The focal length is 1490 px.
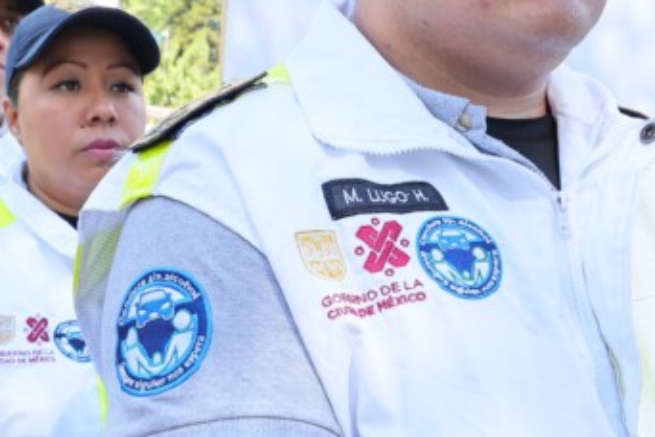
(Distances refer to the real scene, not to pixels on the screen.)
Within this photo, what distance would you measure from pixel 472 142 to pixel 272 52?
3076 mm

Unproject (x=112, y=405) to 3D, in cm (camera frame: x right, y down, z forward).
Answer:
(-21, 19, 148)

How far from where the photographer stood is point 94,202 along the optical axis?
5.40 feet

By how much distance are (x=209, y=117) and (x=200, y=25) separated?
42.1 meters

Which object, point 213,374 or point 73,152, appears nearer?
point 213,374

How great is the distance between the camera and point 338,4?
1829 mm

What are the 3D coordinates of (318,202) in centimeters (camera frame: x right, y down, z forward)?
(-1, -2, 151)

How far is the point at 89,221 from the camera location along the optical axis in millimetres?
1638

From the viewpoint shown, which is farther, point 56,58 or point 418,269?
point 56,58

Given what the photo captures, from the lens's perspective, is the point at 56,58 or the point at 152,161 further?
the point at 56,58

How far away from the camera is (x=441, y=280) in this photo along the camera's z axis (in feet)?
4.94

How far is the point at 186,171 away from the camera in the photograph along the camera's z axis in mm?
1533

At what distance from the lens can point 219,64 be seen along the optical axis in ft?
15.7

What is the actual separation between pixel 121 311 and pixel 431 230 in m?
0.32

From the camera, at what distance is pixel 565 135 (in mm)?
1780

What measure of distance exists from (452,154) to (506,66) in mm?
154

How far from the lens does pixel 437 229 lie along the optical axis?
1.53 meters

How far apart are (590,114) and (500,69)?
0.17 m

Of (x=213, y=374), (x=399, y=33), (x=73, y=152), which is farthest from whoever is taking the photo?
(x=73, y=152)

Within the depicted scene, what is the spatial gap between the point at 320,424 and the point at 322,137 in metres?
0.32

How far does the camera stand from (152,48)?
299 centimetres

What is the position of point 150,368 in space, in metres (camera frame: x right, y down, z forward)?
(-0.17, 0.15, 1.45)

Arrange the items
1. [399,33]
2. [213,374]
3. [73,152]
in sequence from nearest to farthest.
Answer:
[213,374], [399,33], [73,152]
